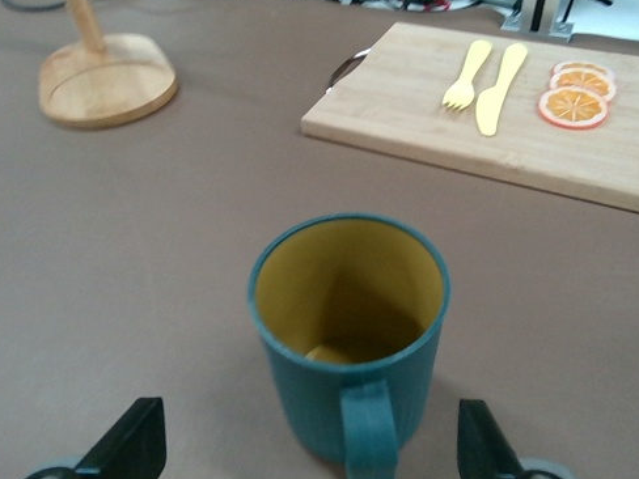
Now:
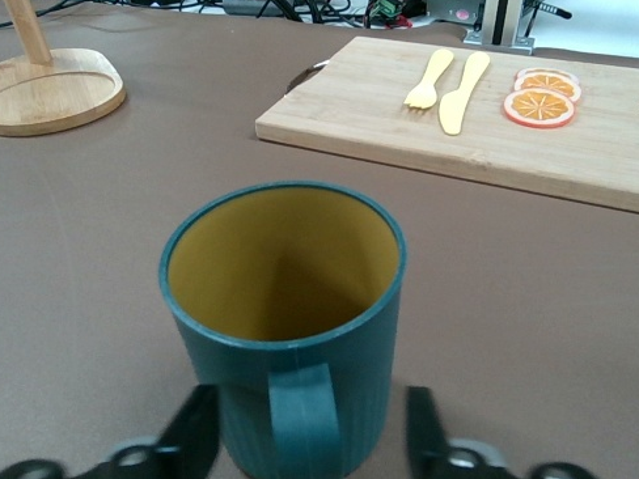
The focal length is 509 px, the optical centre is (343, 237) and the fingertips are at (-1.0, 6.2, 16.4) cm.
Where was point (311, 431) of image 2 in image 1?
[375, 434]
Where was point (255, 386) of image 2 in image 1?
[327, 394]
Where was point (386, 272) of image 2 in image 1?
[432, 299]
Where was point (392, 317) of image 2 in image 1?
[436, 337]
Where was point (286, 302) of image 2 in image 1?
[340, 308]
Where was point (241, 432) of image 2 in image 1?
[310, 424]
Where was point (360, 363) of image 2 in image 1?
[411, 374]
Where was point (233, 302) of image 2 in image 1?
[298, 310]
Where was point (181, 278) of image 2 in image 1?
[261, 297]
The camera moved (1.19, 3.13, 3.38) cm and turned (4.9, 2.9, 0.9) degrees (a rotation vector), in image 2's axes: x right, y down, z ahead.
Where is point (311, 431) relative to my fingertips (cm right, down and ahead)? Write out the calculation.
Same point in image 1: (375, 434)
Lens distortion: small
With the camera's turn undone = (375, 434) rotated by (-4.9, -2.9, -0.9) degrees = (353, 485)
Shift in y = 485 - 431 = 54 px
Pixels from centre = 485 - 237 = 248 px
Depth = (focal length × move down - pixels from centre × move ahead) / shift = (509 × 3.13 - 248 × 3.38) / 54 = (1593.17 - 838.24) / 54 = 754.93 / 54 = 14.0 cm
Right of the camera = (x - centre x) × depth / focal length = (311 - 343) × 14.0 / 509 = -0.9 cm
Down from the camera = (y - centre y) × depth / focal length = (431 - 237) × 14.0 / 509 = 5.3 cm
From the fingertips = (right, down, depth) - fingertips = (-0.9, 5.3, 14.0) - (-1.0, 6.2, 16.4) = (0.1, -0.9, -2.4) cm
Between the fingers? maybe
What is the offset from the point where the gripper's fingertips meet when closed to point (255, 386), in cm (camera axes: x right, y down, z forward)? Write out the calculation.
Same point in image 1: (327, 394)
Lens distortion: small
With the camera's turn undone = (327, 394) rotated by (-4.9, -2.9, -0.9) degrees = (303, 444)
Shift in y = 444 - 386 = 58 px
Pixels from centre = 444 - 237 = 207 px
Depth = (focal length × move down - pixels from centre × move ahead) / shift = (509 × 3.13 - 207 × 3.38) / 58 = (1593.17 - 699.66) / 58 = 893.51 / 58 = 15.4 cm
Right of the camera = (x - centre x) × depth / focal length = (255 - 343) × 15.4 / 509 = -2.7 cm
Down from the camera = (y - centre y) × depth / focal length = (386 - 237) × 15.4 / 509 = 4.5 cm
From the fingertips = (right, down, depth) - fingertips = (-2.7, 4.5, 15.4) - (-1.0, 6.2, 16.4) = (-1.7, -1.7, -1.0) cm
Between the fingers? no
